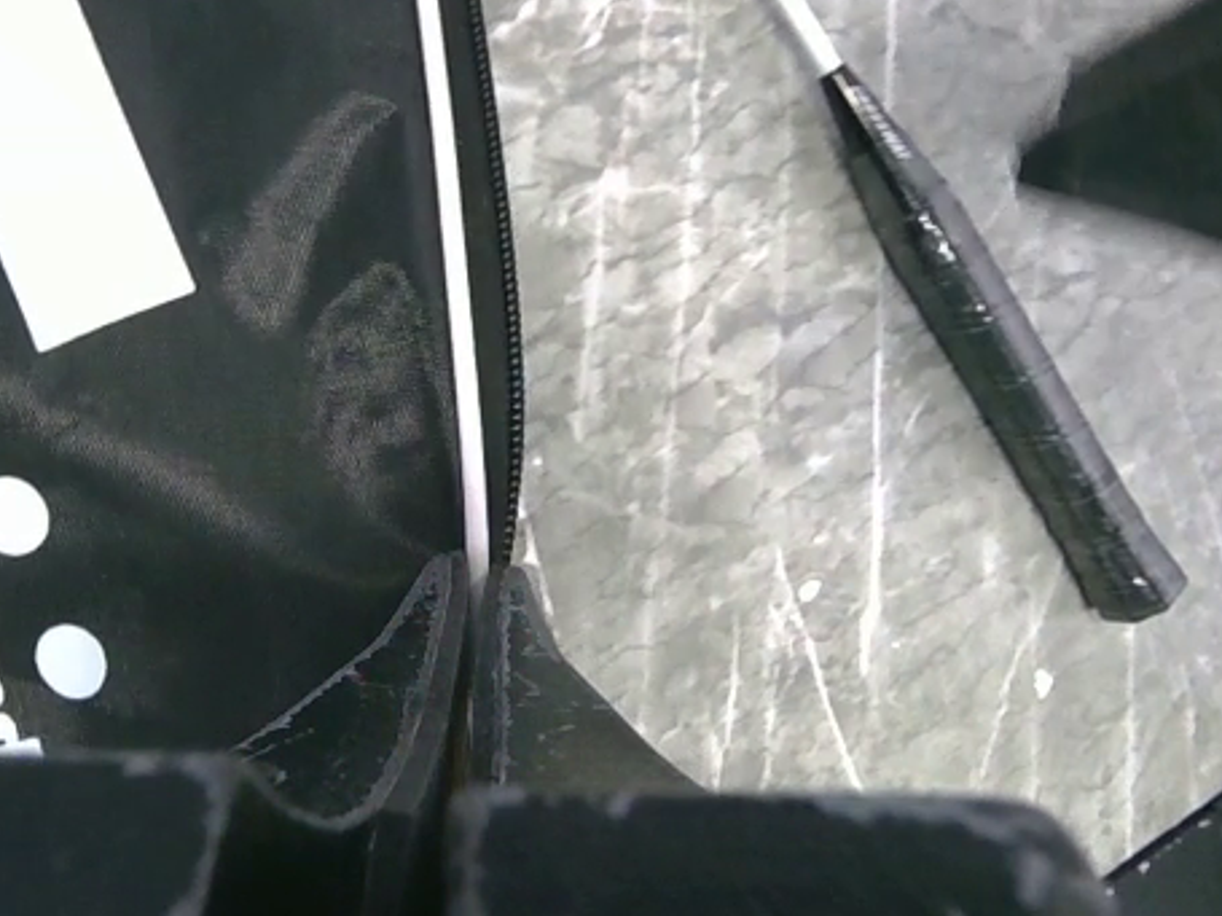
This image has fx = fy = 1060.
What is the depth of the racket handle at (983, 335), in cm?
34.9
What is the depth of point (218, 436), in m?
0.163
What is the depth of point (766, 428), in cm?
30.9
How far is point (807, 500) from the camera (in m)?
0.313
